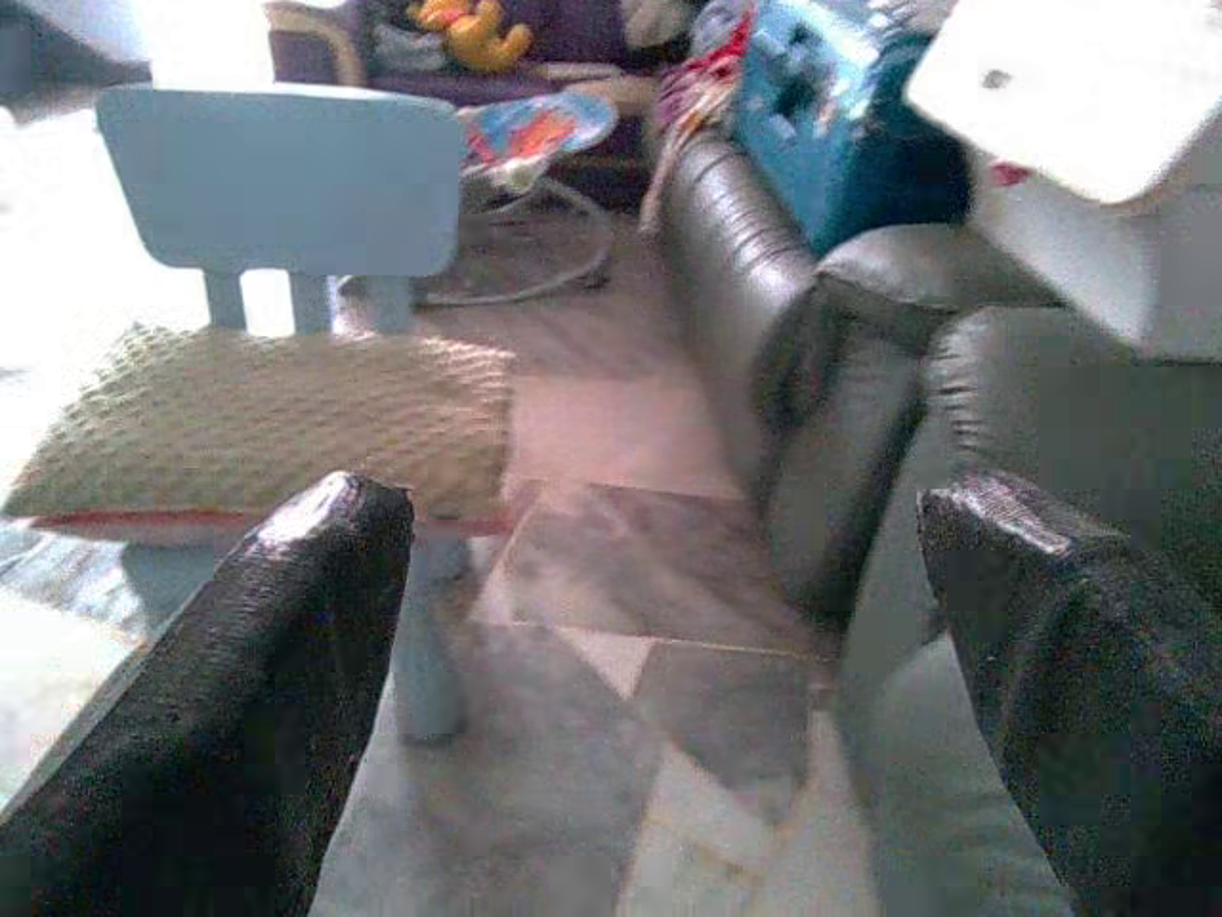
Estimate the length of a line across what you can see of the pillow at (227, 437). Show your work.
Physical size: about 42.6 cm
Opposite edges: (48, 433), (506, 444)
Size in the image = sqrt((506 - 48)^2 + (444 - 433)^2) = 458 px
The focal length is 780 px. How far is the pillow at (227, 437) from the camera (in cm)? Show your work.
Distance = focal length * physical size / size in the image = 780 * 42.6 / 458 = 72.6 cm
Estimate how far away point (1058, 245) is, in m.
0.74
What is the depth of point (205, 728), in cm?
5.8
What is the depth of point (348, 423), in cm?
76.1
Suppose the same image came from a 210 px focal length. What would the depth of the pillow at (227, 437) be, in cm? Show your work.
Distance = focal length * physical size / size in the image = 210 * 42.6 / 458 = 19.5 cm
